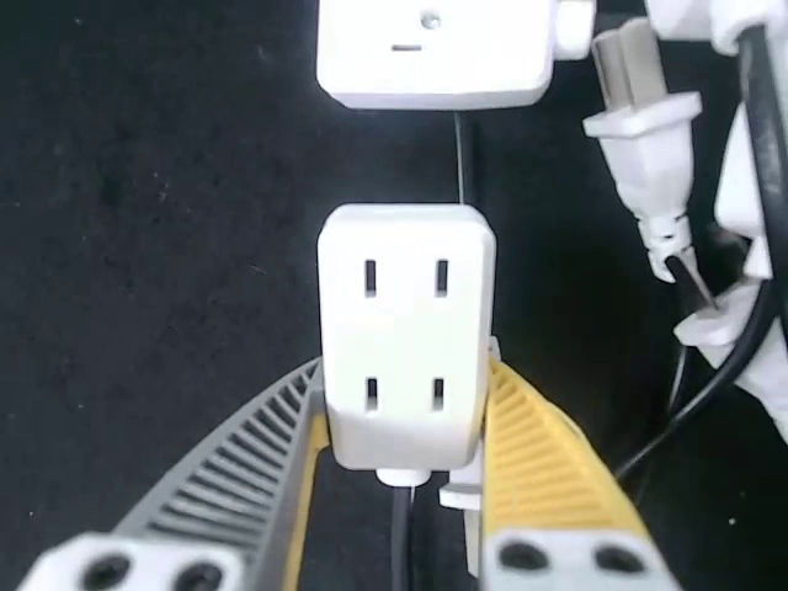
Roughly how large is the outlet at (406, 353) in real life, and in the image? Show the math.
True size ≈ 5.3 cm
Edge pixels: (406, 206), (406, 469)
Apparent size = 469 − 206 = 263 px
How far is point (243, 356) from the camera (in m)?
0.16
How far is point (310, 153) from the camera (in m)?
0.15
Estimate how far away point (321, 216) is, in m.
0.15
